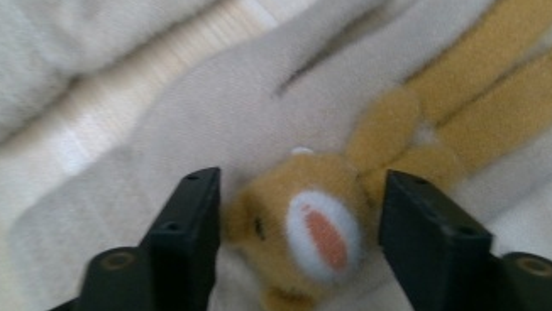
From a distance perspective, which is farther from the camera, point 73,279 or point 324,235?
point 73,279

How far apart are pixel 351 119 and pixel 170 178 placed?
0.059 m

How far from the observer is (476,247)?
0.066m

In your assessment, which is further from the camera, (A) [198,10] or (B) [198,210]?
(A) [198,10]

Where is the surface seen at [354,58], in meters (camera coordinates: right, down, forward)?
(0.026, -0.032, 0.122)

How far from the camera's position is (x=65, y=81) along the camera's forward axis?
128 mm

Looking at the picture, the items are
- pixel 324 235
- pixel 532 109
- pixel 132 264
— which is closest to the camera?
pixel 132 264

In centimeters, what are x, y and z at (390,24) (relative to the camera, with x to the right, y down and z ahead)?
(3.9, -4.4, 12.7)

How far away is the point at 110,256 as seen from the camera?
0.211 ft

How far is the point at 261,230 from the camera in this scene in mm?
99

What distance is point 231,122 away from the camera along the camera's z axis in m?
0.119

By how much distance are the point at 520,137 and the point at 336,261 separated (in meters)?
0.072

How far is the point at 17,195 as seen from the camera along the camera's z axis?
0.130 metres

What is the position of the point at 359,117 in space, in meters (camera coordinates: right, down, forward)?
(0.026, -0.012, 0.115)

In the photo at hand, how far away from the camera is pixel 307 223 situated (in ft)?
0.307

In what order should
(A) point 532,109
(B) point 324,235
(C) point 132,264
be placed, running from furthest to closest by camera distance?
(A) point 532,109 → (B) point 324,235 → (C) point 132,264

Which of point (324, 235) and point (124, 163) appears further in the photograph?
point (124, 163)

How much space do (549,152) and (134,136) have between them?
0.463 ft

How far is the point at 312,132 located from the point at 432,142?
0.037 meters

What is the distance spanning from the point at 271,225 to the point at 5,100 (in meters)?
0.100

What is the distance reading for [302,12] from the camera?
0.133 metres

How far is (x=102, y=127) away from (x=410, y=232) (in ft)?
0.360

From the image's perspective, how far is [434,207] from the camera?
2.99 inches
